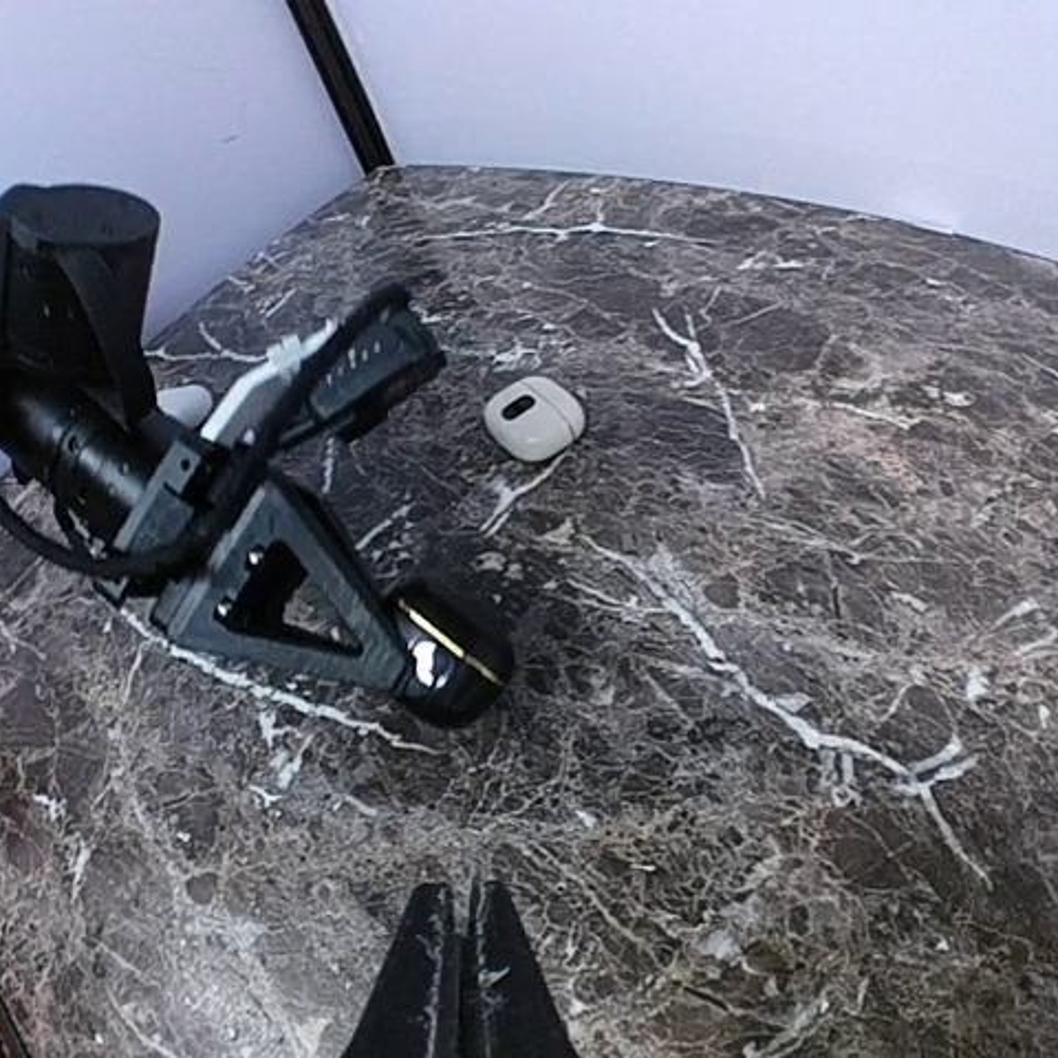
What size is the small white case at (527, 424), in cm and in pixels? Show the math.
True size: about 4.5 cm
Endpoints: (501, 444), (570, 392)
Size in the image = sqrt((570 - 501)^2 + (444 - 392)^2) = 86 px
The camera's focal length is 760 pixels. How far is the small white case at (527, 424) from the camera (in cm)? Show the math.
Depth = focal length * true size / size in the image = 760 * 4.5 / 86 = 39.8 cm
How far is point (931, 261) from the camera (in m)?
0.397
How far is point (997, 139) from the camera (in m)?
0.359
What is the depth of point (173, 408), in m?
0.526
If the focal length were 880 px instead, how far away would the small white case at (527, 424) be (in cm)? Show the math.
Depth = focal length * true size / size in the image = 880 * 4.5 / 86 = 46.0 cm
